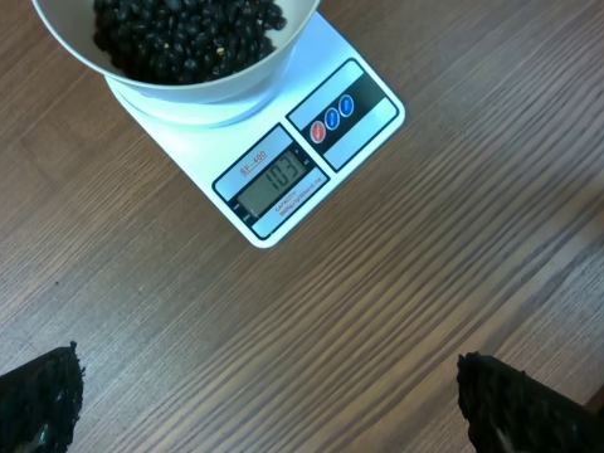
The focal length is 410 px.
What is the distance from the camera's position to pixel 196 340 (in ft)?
0.982

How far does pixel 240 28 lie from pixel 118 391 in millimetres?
268

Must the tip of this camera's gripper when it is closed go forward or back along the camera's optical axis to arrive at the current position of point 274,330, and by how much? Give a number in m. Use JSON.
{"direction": "forward", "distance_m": 0.209}

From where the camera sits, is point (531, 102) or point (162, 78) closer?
point (162, 78)

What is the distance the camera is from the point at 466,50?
0.331 metres

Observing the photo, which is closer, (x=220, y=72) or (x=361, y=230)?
(x=220, y=72)

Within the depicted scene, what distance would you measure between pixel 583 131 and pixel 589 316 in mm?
145

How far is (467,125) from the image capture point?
1.070 ft

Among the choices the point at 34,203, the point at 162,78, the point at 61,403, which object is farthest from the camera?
the point at 34,203

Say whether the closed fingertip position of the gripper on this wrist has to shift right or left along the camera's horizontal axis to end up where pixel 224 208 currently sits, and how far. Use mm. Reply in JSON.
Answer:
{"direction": "left", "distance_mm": 49}

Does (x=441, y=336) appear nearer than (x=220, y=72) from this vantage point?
No

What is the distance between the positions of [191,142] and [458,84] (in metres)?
0.213

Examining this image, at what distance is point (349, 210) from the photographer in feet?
1.032

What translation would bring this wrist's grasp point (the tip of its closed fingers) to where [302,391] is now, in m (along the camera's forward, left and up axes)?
(0.208, -0.006, -0.089)

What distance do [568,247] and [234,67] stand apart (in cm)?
28.3

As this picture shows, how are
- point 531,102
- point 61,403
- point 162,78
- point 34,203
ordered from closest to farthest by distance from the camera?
point 61,403 → point 162,78 → point 34,203 → point 531,102

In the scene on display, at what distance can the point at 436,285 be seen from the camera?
0.315 meters

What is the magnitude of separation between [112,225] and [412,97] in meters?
0.251

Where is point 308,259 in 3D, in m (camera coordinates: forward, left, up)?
(0.310, -0.005, -0.025)

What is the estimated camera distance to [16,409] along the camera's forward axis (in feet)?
0.229

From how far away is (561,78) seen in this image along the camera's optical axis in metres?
0.335

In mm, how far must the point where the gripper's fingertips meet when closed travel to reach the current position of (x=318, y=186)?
213

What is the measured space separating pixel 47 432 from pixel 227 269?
225 mm

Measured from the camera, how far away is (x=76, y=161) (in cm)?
30.2

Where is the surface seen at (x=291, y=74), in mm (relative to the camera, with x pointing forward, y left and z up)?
(295, 8, 109)

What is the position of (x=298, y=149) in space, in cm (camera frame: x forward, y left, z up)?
(29.5, 0.3, 5.6)

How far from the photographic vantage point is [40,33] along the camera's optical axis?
30.8cm
